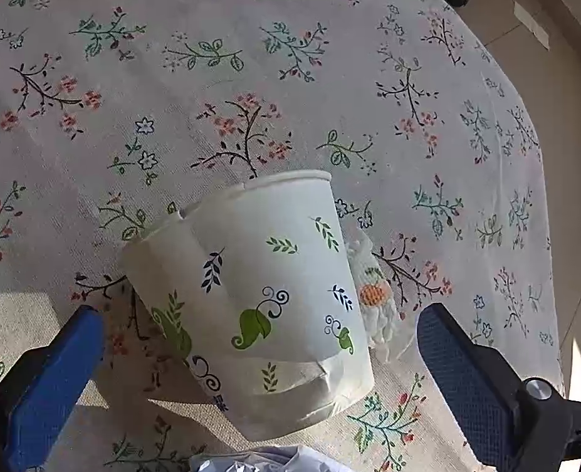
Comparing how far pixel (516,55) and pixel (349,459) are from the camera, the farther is pixel (516,55).
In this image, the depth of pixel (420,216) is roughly 208 millimeters.
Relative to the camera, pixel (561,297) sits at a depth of 646 millimeters.
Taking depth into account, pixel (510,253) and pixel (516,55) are 857 millimeters apart.
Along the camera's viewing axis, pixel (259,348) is 112 millimeters out.
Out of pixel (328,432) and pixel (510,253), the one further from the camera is pixel (510,253).
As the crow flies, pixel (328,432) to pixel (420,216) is 123 millimeters.
